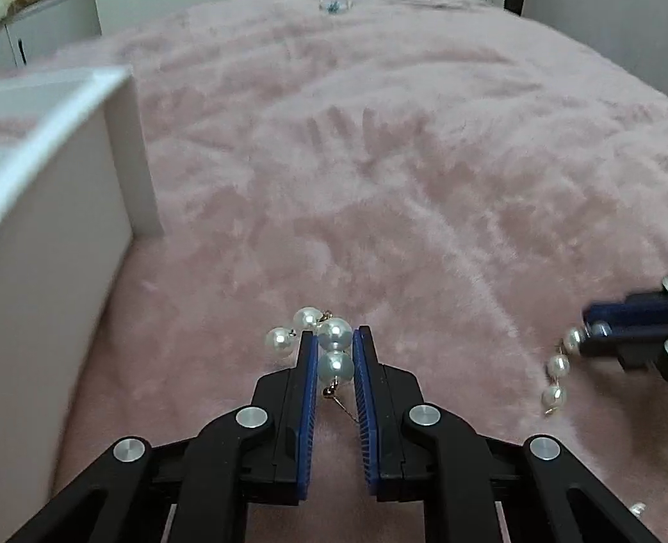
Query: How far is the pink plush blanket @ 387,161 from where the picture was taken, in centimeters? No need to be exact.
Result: About 26 cm.
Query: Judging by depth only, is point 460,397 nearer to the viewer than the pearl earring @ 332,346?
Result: No.
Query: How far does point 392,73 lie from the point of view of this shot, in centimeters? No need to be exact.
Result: About 34 cm.
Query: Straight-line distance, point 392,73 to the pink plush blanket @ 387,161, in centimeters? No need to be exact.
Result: About 15 cm.
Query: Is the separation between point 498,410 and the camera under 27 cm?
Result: Yes.
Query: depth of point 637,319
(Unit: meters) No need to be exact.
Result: About 0.15 m.
